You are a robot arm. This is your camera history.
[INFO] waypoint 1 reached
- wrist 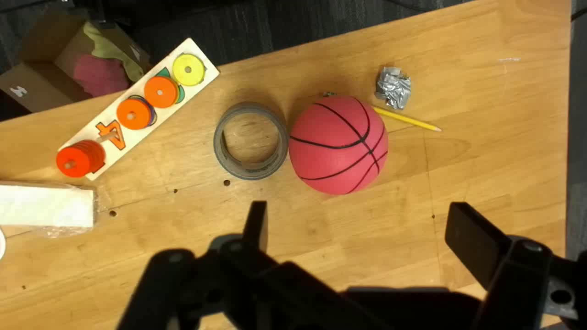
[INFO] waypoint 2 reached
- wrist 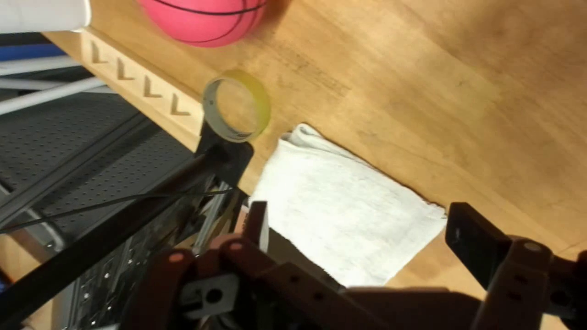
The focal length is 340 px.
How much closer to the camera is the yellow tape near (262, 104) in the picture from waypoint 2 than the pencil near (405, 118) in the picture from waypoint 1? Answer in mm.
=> 84mm
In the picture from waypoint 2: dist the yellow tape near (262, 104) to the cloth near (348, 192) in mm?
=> 144mm
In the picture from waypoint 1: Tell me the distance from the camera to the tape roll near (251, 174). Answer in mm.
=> 430mm
